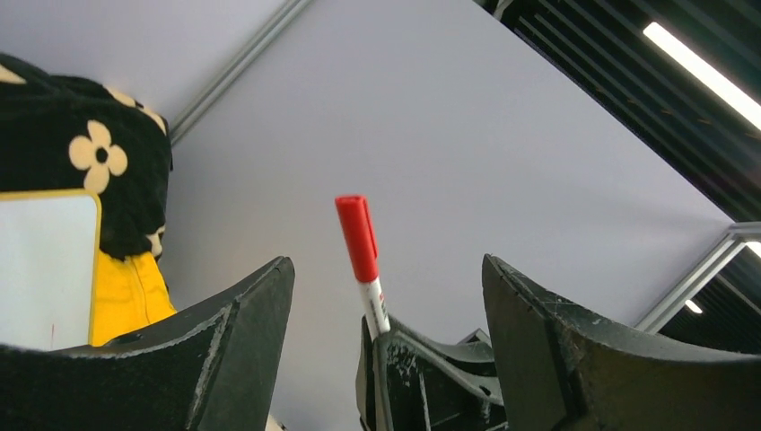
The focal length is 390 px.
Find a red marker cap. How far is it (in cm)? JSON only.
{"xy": [353, 208], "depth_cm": 15.8}
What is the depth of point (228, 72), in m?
0.885
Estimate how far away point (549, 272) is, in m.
0.805
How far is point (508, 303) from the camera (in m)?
0.117
